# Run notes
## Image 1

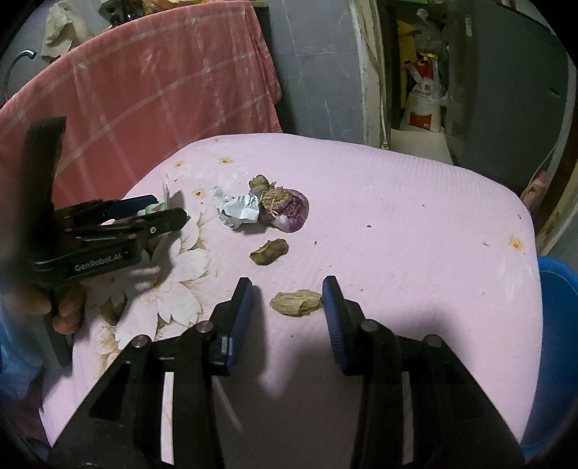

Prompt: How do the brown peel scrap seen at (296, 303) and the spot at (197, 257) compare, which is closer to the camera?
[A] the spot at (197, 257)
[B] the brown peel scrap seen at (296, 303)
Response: [B] the brown peel scrap seen at (296, 303)

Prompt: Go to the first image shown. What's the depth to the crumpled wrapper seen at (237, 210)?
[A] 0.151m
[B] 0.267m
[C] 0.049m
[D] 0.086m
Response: [A] 0.151m

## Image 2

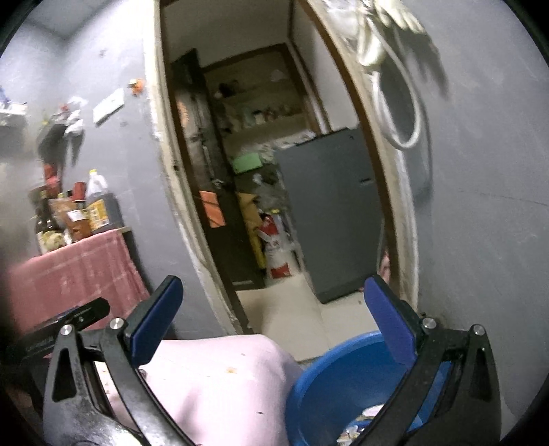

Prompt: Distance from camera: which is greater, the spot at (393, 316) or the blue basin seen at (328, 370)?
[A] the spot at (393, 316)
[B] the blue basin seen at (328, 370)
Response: [B] the blue basin seen at (328, 370)

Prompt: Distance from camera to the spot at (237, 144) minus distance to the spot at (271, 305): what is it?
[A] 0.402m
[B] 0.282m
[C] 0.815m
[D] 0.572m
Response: [D] 0.572m

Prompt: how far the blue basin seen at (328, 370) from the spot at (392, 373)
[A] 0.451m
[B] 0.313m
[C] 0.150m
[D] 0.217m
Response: [C] 0.150m

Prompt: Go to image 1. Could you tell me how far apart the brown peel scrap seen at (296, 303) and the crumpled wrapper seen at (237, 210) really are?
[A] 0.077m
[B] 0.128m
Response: [A] 0.077m

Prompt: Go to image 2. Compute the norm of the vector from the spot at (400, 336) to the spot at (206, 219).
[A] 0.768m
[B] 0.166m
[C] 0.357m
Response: [A] 0.768m

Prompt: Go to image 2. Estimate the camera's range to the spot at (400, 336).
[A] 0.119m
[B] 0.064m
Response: [B] 0.064m

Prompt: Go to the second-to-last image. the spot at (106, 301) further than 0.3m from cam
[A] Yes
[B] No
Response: [B] No

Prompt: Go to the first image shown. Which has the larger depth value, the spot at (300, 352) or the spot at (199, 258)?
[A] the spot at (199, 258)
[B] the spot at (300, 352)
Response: [A] the spot at (199, 258)

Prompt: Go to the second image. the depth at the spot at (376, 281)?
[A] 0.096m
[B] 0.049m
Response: [A] 0.096m

